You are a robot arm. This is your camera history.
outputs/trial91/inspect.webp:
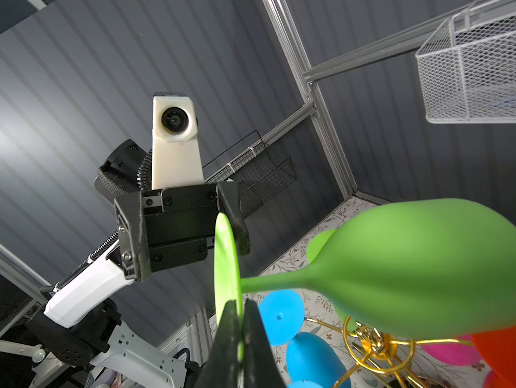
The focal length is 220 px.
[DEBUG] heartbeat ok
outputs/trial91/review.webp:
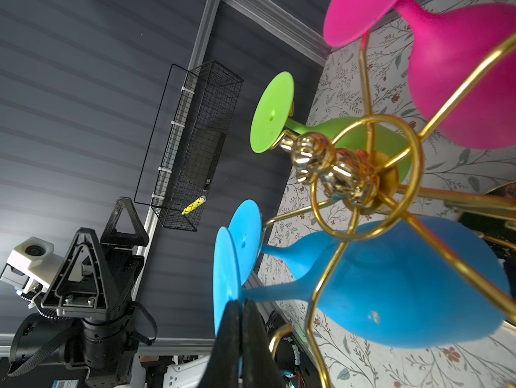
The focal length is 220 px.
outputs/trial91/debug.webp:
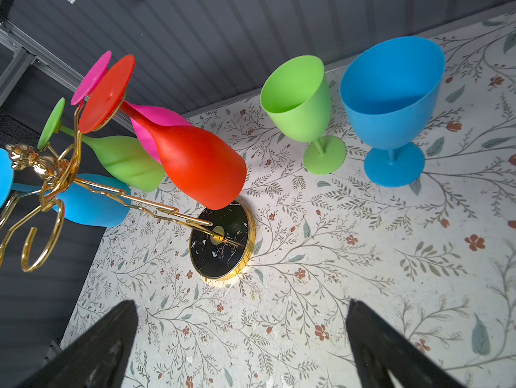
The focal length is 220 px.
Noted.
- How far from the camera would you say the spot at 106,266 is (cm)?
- 63.1 centimetres.
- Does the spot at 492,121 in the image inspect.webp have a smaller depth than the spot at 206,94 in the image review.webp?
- Yes.
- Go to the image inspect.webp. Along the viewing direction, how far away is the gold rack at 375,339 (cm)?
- 23.6 centimetres.
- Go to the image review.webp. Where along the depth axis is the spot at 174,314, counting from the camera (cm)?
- 71.4 centimetres.
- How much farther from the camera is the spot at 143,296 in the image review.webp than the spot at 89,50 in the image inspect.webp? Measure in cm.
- 14.6 centimetres.
